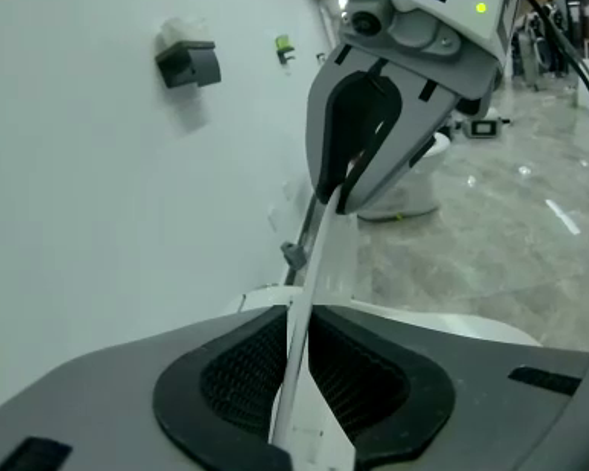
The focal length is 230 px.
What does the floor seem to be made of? The floor seems to be made of polished, shiny stone or tile.
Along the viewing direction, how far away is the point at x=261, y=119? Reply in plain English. The camera sees the point at x=261, y=119 at a depth of 41.0 inches.
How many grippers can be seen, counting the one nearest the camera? Two grippers.
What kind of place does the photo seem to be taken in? It seems to be an indoor space with a plain pale wall and a shiny grey floor.
